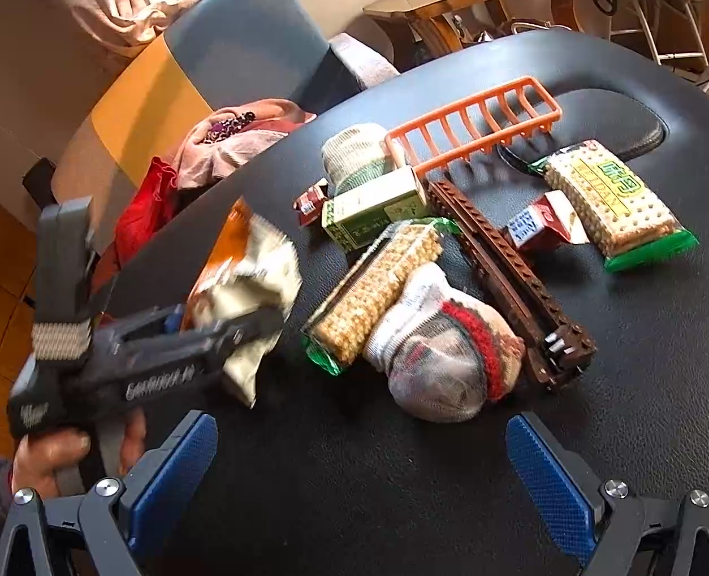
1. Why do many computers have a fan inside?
A fan moves air past the warm parts to keep them from overheating.
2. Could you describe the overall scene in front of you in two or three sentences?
A mix of snack packets, small boxes, rolled-up socks and plastic pieces is spread over a padded black surface. On the left, a hand is using a dark grabbing tool to hold an orange and pale wrapper. Behind the surface there is a chair with coloured panels and some pink and red fabric.
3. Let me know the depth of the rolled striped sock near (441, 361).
The camera is 0.129m from the rolled striped sock near (441, 361).
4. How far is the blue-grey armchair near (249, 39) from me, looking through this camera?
Maybe 0.744m.
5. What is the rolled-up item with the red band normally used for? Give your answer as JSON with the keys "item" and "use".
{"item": "sock", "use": "worn on the foot to keep it warm and comfortable"}
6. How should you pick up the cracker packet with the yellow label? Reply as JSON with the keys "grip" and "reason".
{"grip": "gentle, with light pressure", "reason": "the crackers inside could break if squeezed hard"}
